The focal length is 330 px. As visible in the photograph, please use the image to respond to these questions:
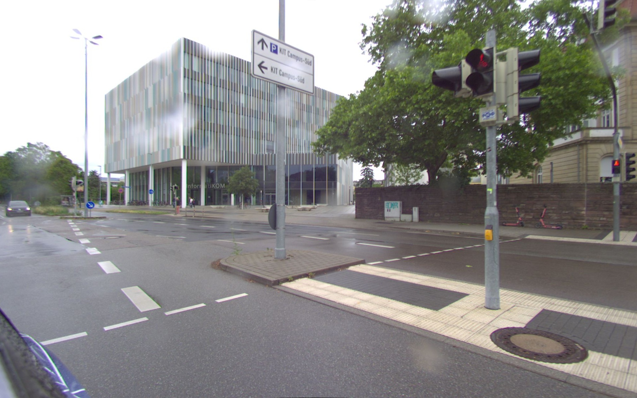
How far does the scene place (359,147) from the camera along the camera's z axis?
59.6 ft

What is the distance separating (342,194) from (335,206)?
1059cm

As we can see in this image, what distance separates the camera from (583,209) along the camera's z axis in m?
16.5

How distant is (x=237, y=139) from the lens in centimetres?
6321

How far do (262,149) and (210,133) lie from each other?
11.6 m

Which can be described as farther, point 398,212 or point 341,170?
point 341,170

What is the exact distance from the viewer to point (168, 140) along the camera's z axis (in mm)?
59103

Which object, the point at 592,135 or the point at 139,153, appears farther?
the point at 139,153

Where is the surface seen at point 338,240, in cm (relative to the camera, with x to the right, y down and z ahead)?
(90, 153, 1215)

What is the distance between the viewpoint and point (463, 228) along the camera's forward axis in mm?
18107

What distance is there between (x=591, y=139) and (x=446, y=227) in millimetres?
17392

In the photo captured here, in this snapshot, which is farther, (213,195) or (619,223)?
(213,195)

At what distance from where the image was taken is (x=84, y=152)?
2665 cm

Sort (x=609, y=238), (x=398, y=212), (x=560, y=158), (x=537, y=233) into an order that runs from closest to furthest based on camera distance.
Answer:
(x=609, y=238), (x=537, y=233), (x=398, y=212), (x=560, y=158)

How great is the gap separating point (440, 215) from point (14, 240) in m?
21.1

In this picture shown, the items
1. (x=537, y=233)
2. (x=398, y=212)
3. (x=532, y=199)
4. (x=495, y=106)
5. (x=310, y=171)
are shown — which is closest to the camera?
(x=495, y=106)

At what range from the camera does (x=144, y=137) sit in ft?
218

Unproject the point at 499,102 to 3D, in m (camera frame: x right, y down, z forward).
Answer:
(2.28, -1.14, 4.06)

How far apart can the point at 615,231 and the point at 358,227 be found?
481 inches

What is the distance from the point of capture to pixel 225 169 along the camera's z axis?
232 feet

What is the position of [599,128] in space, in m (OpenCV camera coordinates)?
(22.51, -5.34, 26.09)

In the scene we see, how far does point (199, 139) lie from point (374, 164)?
3803 cm

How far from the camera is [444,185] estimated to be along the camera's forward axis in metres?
20.6
